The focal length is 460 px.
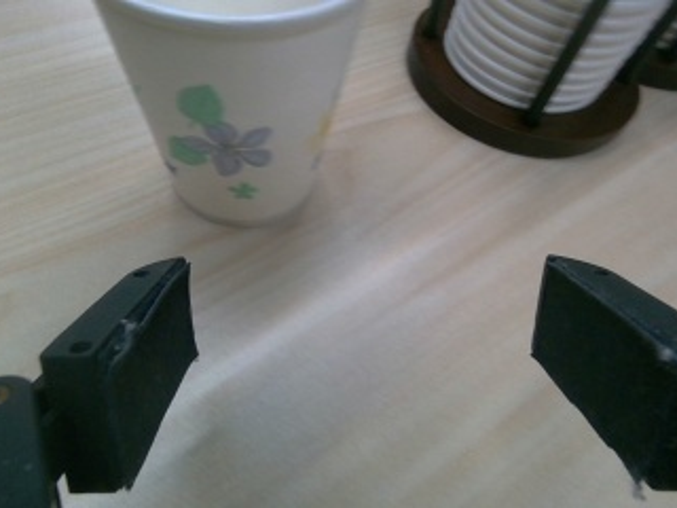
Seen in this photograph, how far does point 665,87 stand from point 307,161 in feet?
0.668

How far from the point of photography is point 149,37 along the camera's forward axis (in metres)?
0.091

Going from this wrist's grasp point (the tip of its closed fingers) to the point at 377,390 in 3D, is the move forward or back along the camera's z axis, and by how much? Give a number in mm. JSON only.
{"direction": "forward", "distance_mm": 19}

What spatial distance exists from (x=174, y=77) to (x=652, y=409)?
0.106 metres

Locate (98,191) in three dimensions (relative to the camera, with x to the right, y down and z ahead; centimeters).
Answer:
(-8.3, -2.2, 15.4)

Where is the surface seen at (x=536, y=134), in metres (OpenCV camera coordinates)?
(0.079, -0.048, 0.186)

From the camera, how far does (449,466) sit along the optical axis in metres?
0.124

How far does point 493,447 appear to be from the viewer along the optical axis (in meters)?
0.129

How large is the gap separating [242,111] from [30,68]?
134 mm

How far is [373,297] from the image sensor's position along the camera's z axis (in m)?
0.148

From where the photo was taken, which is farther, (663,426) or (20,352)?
(20,352)

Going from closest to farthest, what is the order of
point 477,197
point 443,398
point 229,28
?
point 229,28 < point 443,398 < point 477,197

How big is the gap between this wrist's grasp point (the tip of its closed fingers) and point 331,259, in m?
0.042

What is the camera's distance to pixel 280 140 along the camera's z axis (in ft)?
0.394

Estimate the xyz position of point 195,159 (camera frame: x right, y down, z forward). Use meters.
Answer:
(-0.040, -0.026, 0.125)

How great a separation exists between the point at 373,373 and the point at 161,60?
0.098 m

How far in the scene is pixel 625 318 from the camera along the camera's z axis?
0.072m

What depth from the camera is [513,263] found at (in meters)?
0.164

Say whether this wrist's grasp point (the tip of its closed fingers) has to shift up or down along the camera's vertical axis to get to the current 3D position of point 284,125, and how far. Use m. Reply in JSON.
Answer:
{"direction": "up", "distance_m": 0.039}

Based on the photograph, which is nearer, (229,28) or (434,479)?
(229,28)

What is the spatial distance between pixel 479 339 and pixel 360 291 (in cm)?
4.0

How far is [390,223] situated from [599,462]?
0.312 ft

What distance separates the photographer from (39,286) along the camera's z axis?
133 mm

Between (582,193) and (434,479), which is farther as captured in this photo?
(582,193)

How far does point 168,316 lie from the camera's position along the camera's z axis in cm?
8.3

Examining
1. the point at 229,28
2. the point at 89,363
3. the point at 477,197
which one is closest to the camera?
the point at 89,363

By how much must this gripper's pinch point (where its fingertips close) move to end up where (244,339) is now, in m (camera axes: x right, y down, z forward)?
(-0.033, 0.019, 0.021)
